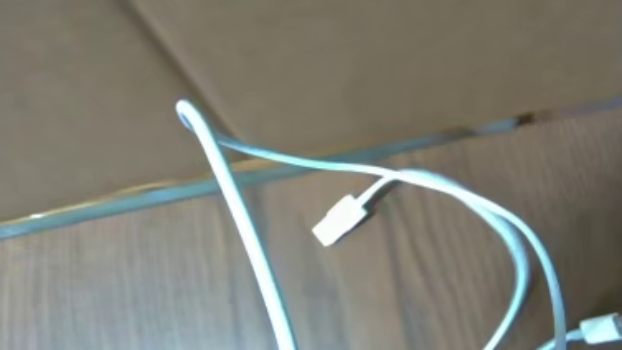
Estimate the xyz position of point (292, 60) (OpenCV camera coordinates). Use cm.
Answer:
(-0.7, -4.4, 20.9)

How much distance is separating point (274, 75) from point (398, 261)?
4.64 inches

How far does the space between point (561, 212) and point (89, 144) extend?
23.1cm

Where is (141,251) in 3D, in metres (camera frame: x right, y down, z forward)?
(-0.095, 0.043, 0.297)

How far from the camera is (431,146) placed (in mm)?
292

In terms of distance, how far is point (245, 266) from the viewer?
285 mm

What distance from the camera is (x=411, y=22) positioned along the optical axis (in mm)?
200

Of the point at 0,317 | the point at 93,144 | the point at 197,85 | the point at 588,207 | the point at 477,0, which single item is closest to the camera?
the point at 477,0

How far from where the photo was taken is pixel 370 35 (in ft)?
0.67

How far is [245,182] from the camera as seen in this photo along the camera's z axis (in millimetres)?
301

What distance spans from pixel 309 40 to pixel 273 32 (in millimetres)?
15

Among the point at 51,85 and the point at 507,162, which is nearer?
the point at 51,85

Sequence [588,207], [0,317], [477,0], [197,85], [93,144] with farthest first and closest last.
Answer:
[0,317] → [588,207] → [93,144] → [197,85] → [477,0]

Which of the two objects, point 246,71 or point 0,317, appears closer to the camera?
point 246,71

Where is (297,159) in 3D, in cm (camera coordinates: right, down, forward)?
(-0.7, -0.8, 29.1)

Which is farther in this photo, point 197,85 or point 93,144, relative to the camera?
point 93,144

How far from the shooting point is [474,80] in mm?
246

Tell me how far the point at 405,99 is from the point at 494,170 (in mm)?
69

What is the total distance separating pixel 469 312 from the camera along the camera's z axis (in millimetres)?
261

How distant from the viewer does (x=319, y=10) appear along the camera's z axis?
0.18 metres

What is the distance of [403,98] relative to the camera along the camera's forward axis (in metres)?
0.25

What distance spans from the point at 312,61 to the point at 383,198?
0.10 meters
